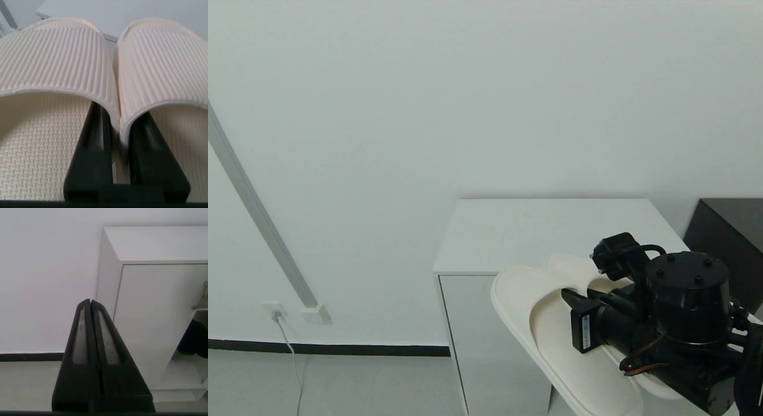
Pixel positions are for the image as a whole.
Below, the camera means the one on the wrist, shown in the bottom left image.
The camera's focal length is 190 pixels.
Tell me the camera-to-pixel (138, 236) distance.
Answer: About 22.0 inches.
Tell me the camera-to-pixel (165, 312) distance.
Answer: About 21.7 inches.
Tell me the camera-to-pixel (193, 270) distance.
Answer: About 18.6 inches.
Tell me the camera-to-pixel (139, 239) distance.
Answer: About 21.3 inches.
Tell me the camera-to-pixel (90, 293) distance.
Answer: About 31.4 inches.
